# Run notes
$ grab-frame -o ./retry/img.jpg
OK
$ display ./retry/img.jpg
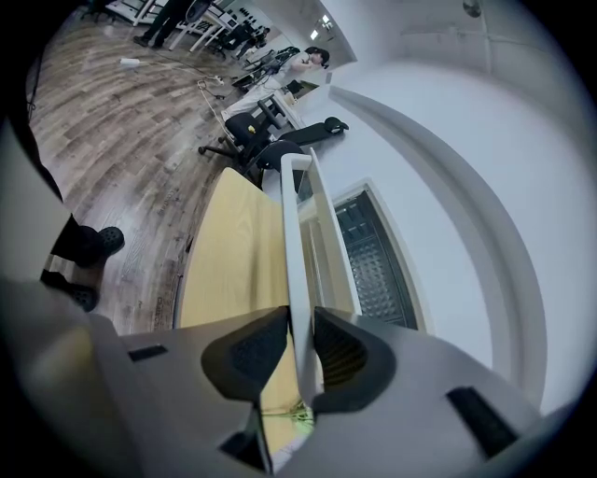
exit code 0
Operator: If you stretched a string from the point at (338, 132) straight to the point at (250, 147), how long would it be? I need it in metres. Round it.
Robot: ~0.77 m.
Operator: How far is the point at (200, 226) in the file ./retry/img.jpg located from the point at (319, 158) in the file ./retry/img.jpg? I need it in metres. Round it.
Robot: ~1.20 m.
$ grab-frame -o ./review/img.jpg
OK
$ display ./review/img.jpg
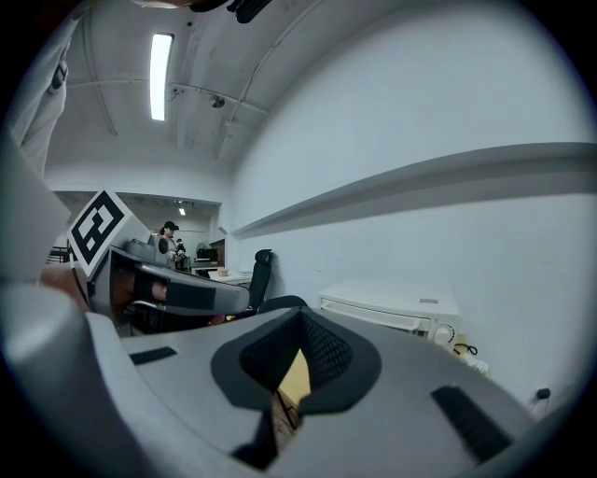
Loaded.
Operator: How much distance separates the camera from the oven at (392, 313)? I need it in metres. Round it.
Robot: ~0.30 m.
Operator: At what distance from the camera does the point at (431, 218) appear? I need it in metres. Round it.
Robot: ~0.52 m.
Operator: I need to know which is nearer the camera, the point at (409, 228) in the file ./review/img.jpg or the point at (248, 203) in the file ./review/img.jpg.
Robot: The point at (409, 228) in the file ./review/img.jpg.
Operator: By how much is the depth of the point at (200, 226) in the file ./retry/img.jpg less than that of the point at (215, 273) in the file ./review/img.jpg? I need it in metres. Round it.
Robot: 1.76 m.
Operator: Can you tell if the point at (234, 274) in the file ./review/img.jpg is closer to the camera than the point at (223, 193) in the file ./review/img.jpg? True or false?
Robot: True.
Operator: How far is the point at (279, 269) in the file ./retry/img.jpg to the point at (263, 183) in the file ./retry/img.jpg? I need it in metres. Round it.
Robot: ~1.47 m.
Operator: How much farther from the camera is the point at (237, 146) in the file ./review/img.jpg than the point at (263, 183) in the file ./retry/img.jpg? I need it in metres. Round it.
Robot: 0.82 m.
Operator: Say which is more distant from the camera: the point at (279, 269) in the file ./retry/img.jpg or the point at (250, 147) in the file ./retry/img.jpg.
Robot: The point at (250, 147) in the file ./retry/img.jpg.
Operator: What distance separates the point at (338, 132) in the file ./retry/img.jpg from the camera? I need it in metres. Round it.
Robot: ~1.07 m.
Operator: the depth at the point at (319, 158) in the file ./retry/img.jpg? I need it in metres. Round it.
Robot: ~1.14 m.
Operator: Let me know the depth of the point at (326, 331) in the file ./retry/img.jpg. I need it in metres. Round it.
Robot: ~0.09 m.
